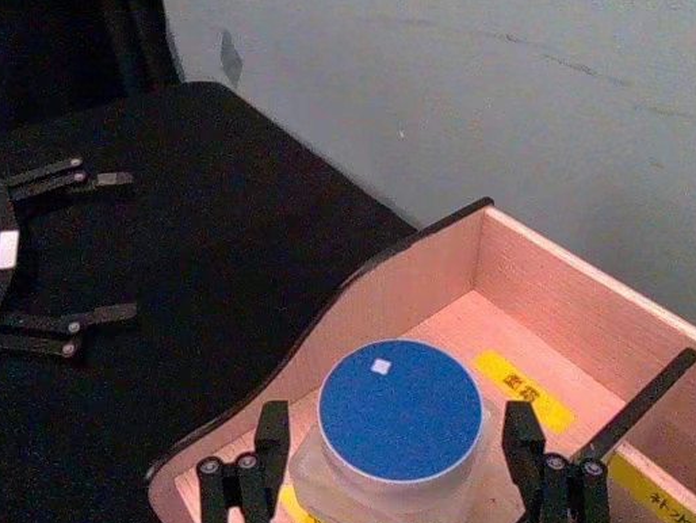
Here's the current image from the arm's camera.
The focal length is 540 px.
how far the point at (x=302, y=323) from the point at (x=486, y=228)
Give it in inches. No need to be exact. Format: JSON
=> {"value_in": 7}
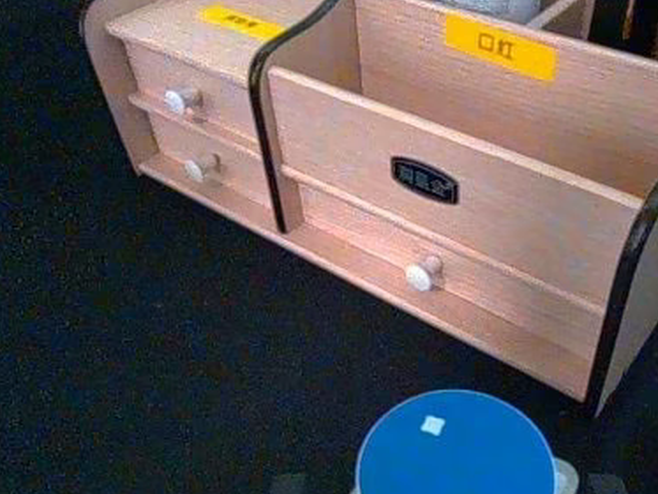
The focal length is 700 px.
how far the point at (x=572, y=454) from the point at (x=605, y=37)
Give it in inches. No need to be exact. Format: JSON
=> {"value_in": 6}
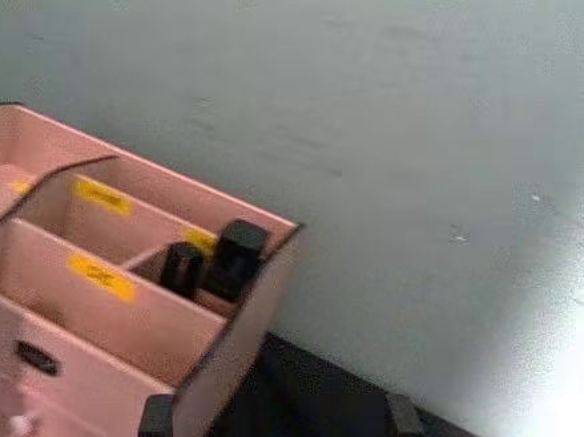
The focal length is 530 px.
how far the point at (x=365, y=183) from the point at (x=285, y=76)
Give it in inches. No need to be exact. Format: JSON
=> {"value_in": 4}
